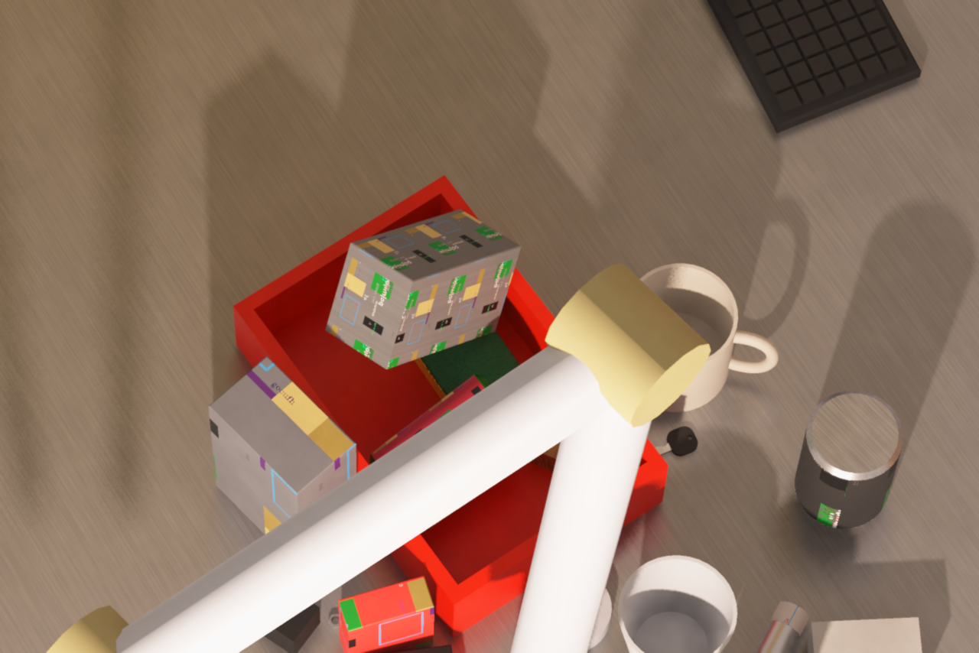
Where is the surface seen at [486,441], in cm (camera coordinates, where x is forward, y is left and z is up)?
(255.2, 0.2, -6.9)

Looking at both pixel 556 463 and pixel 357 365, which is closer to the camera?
pixel 556 463

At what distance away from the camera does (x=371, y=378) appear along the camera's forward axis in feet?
11.028

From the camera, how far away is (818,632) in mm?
3242

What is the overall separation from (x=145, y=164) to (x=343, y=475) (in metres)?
0.378

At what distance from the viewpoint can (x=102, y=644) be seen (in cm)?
263.6

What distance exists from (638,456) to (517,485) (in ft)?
2.245

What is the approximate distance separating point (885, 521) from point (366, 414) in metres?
0.415

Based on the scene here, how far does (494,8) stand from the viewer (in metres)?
3.502

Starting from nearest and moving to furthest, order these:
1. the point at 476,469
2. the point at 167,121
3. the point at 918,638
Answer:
1. the point at 476,469
2. the point at 918,638
3. the point at 167,121

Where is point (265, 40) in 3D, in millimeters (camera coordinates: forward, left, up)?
(3485, 184, 234)

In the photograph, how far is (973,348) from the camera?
3386 millimetres

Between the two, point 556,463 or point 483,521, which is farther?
point 483,521

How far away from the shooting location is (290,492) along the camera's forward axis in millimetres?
3163

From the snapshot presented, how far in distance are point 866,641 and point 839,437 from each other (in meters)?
0.157

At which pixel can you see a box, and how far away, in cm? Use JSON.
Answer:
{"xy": [388, 618], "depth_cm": 319.4}

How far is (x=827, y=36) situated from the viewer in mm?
3478

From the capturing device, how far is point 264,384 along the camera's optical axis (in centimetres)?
318.6

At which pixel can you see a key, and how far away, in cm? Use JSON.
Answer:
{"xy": [679, 442], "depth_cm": 334.4}
